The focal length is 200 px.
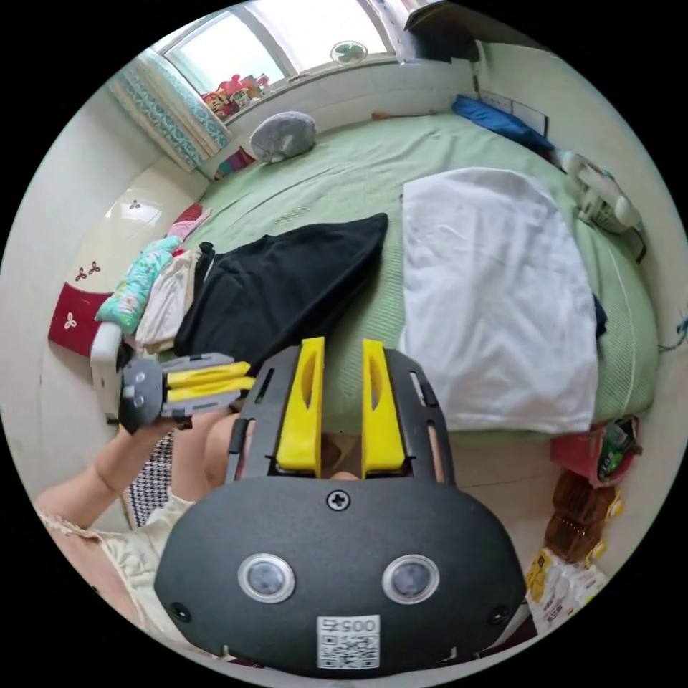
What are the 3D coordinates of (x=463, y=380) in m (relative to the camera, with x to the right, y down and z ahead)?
(0.141, 0.038, 0.207)

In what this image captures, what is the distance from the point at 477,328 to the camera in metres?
0.199

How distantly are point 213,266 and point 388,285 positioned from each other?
635 millimetres

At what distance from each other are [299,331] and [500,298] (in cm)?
32.1

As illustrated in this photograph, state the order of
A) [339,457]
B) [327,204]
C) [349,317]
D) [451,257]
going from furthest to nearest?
[339,457]
[327,204]
[349,317]
[451,257]

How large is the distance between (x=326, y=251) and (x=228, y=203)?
0.977m

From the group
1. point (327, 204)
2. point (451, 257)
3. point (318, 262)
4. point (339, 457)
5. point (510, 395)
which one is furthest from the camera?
point (339, 457)

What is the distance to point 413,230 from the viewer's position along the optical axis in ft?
0.887

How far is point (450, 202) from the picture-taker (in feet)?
0.745

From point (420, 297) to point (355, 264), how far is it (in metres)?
0.165

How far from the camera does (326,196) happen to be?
50.9 centimetres

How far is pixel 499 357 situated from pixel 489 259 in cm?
11.9

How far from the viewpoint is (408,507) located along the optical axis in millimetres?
42

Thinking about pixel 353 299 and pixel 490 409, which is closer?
pixel 490 409

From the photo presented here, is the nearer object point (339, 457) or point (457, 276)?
point (457, 276)

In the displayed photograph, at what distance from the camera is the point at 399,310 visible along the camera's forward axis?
0.316 meters

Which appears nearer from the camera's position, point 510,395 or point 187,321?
point 510,395

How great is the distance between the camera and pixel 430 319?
233mm

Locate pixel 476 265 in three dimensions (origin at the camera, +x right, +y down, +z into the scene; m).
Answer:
(0.162, -0.099, 0.199)

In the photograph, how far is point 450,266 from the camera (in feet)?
0.734

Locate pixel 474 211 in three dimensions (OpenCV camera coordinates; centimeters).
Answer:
(18.7, -19.2, 20.6)

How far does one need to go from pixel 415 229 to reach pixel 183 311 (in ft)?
2.262

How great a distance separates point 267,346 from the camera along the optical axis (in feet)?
1.253
